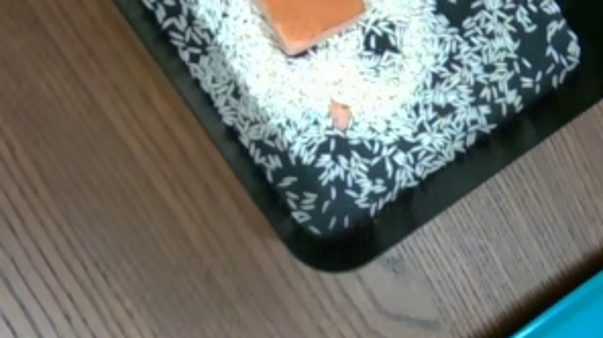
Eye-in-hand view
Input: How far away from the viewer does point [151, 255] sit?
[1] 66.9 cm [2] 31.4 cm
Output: 2
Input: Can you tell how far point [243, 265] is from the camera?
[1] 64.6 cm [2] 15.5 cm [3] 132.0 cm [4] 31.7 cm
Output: 4
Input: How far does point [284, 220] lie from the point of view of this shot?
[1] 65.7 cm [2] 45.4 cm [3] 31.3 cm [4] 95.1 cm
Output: 3
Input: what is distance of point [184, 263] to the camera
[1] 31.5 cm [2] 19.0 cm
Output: 1
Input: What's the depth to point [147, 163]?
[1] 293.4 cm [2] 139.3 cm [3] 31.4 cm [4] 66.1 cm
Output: 3
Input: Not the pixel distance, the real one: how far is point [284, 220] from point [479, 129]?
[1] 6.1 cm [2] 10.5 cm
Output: 2
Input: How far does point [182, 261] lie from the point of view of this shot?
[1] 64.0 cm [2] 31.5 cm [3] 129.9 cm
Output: 2
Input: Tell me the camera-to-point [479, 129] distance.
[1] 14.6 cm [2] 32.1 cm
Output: 2
